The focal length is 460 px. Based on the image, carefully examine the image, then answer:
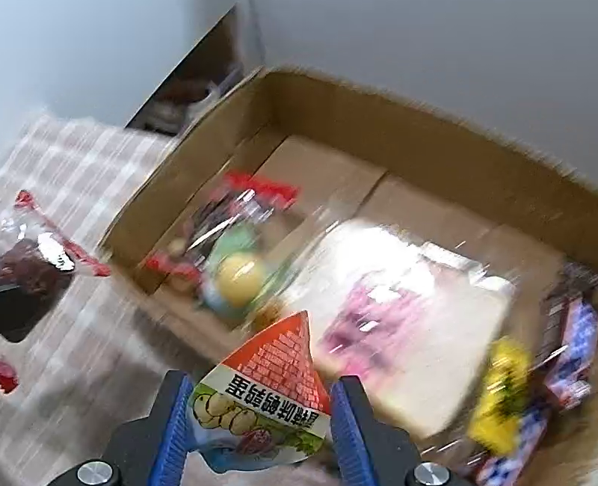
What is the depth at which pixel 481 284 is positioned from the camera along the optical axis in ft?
0.681

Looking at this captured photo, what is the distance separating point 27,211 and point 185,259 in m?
0.097

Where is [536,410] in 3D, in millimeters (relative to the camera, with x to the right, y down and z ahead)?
(113, 76, 185)

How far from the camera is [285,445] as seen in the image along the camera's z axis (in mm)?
111

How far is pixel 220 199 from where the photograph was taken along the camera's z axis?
26.6 centimetres

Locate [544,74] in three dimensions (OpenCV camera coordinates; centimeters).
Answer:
(36.0, -24.6, 57.0)

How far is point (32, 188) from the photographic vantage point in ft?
1.177

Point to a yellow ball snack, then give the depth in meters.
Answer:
(240, 276), 0.238 meters

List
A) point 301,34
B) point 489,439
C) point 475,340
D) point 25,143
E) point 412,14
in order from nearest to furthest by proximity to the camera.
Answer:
1. point 489,439
2. point 475,340
3. point 25,143
4. point 412,14
5. point 301,34

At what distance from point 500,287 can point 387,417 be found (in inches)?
3.21

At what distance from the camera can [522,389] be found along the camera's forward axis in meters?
0.184

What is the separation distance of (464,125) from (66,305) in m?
0.279

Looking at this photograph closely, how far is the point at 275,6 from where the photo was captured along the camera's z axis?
69.1 cm

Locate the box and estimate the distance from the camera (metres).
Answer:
(442,149), 0.255 metres

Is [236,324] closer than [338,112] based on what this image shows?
Yes

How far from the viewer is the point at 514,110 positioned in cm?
65.1

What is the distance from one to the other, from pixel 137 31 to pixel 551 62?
57.0cm

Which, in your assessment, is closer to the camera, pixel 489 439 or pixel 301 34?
pixel 489 439

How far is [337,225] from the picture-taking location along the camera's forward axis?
240 mm

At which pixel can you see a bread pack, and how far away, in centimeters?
(412, 321), 20.4 centimeters
